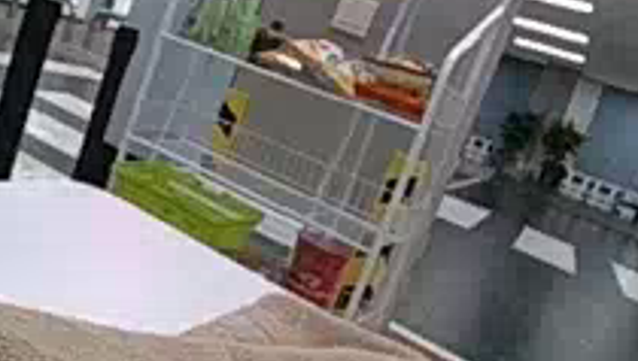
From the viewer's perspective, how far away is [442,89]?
4.435 ft

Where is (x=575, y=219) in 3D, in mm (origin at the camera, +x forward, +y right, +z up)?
(8629, 3019, -445)

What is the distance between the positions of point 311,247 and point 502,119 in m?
7.652

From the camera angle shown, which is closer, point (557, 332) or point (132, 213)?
point (132, 213)

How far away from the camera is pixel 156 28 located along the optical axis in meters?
2.457

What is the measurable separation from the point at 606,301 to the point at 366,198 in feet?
13.600

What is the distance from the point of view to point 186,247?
513 millimetres

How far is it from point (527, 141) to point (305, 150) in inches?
265.85

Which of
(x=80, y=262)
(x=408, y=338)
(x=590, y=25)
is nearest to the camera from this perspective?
(x=80, y=262)

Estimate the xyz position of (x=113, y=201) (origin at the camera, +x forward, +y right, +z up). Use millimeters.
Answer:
(550, -176, -19)

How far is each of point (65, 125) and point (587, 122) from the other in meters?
6.595

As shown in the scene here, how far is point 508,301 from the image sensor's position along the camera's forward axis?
14.571 feet

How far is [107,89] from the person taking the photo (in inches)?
76.42

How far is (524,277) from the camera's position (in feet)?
17.720

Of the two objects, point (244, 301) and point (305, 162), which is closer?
point (244, 301)

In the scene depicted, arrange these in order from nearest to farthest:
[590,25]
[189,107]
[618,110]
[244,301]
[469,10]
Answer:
1. [244,301]
2. [469,10]
3. [189,107]
4. [590,25]
5. [618,110]

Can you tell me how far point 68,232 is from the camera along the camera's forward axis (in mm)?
447

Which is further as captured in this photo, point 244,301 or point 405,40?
point 405,40

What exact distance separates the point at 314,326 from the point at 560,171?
8.447 m

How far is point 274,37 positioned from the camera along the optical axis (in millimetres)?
1648

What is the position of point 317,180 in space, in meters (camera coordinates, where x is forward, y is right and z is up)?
(2.229, -0.013, 0.003)

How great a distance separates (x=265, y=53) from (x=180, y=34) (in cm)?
25.9

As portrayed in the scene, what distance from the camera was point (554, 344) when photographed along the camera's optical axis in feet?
12.796
